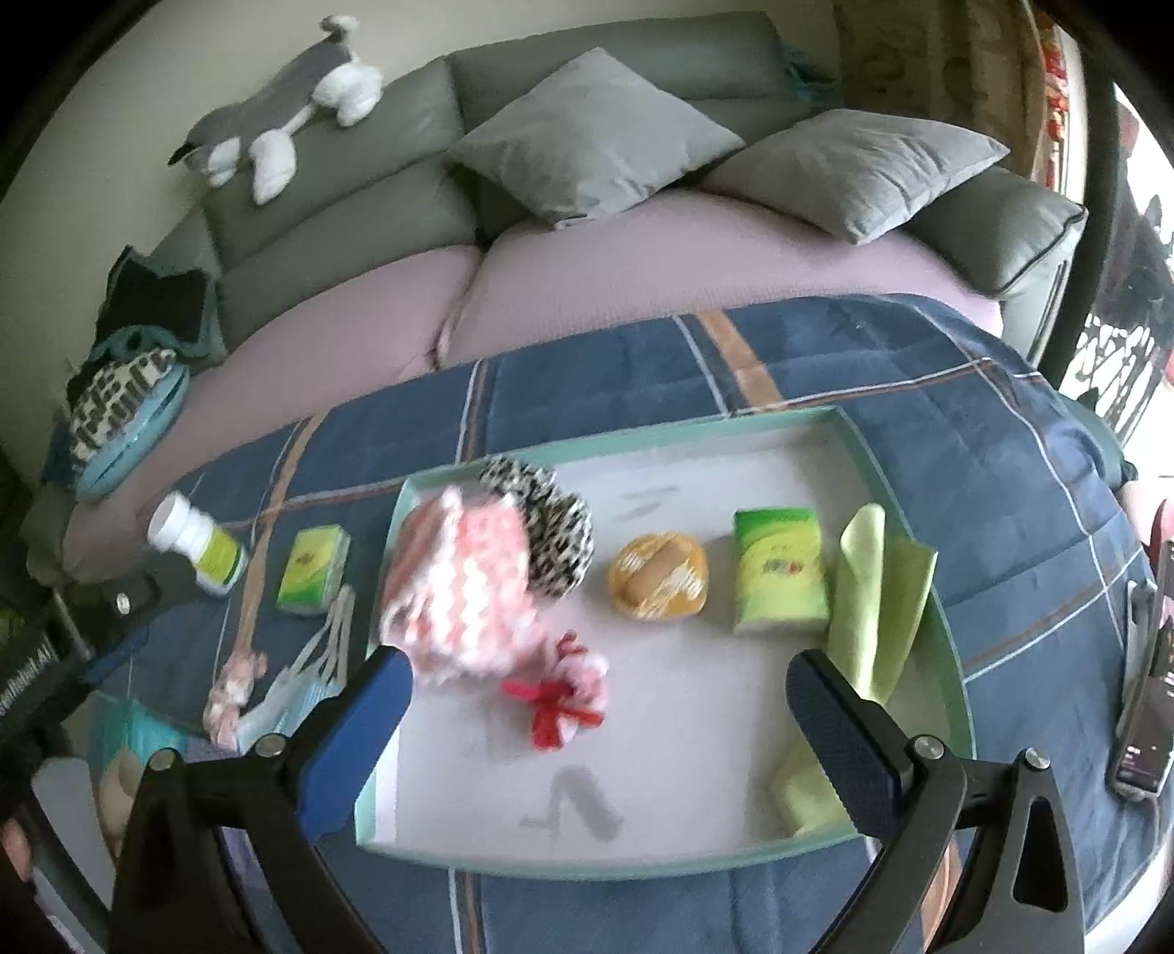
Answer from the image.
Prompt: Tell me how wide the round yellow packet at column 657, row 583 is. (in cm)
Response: About 5.2 cm.

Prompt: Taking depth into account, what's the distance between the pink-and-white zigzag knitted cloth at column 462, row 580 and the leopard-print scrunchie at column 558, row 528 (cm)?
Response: About 5.4 cm.

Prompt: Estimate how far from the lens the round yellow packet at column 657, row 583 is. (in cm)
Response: About 22.2 cm.

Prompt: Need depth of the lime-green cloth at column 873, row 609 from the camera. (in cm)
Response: About 17.9 cm.

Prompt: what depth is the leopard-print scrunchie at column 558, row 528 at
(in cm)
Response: About 22.7 cm.

